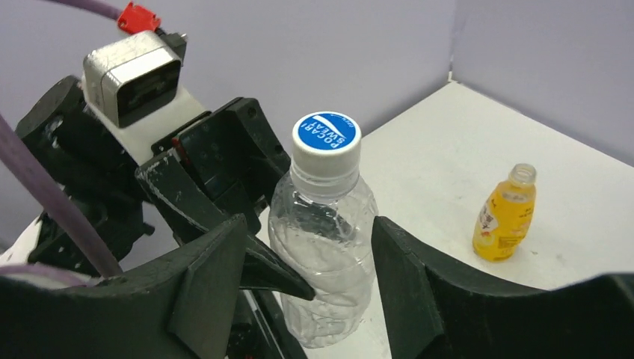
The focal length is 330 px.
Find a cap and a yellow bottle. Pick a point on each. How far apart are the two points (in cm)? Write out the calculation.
Cap: at (327, 132), depth ≈ 13.7 cm
Yellow bottle: at (505, 217), depth ≈ 46.9 cm
Gap across the image ≈ 28.2 cm
Depth gap = 46.9 − 13.7 = 33.2 cm
Straight-line distance = √(gap across the image² + depth gap²) = √(28.2² + 33.2²) = 43.6 cm
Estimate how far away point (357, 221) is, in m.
0.163
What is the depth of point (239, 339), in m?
0.517
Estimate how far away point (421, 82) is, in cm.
85.8
